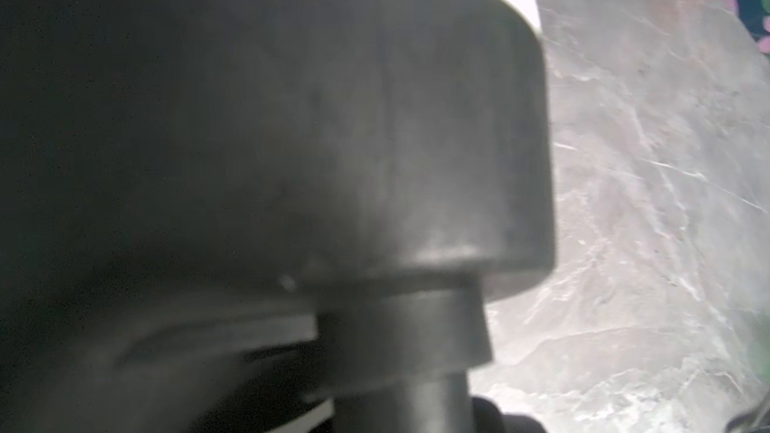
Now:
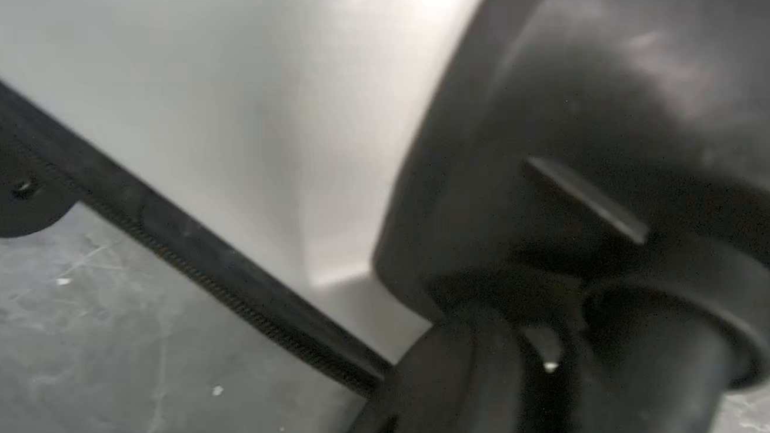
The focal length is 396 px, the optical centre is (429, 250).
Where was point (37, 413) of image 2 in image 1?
out of view
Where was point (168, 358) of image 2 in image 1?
out of view
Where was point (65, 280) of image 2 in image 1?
out of view
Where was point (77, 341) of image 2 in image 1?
out of view
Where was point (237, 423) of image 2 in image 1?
out of view
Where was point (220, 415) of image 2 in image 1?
out of view
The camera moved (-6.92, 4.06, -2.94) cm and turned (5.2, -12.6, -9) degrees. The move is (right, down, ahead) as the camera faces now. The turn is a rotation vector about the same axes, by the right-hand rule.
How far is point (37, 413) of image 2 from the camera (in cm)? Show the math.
Same point in image 1: out of view, so can't triangulate
Estimated depth ~ 20.0 cm
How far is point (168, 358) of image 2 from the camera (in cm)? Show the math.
Same point in image 1: out of view, so can't triangulate
Estimated depth ~ 21.7 cm
